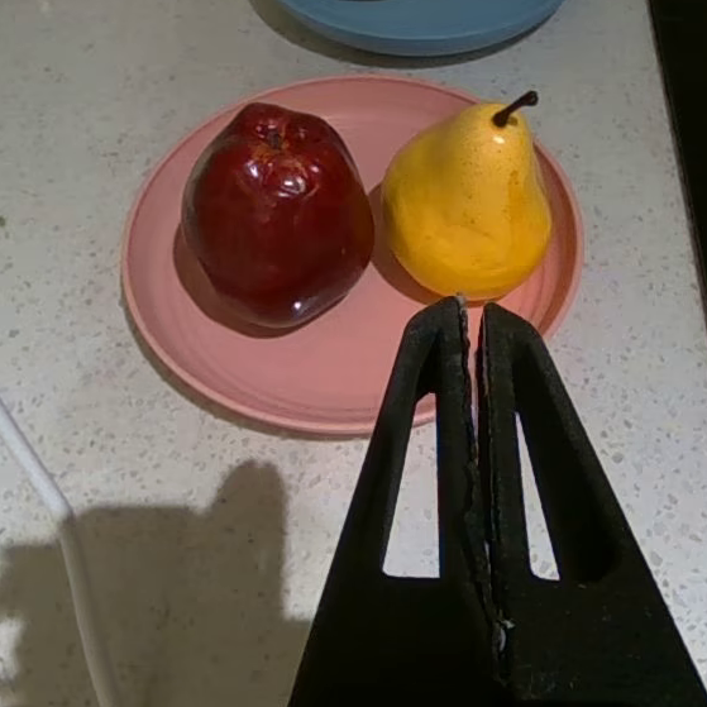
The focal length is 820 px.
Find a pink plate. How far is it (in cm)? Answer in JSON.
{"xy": [297, 380], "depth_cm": 33.5}
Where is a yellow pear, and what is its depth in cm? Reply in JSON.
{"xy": [466, 200], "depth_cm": 30.9}
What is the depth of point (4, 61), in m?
0.447
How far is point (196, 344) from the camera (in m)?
0.338
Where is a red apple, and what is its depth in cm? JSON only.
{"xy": [275, 200], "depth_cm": 28.8}
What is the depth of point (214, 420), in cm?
33.2
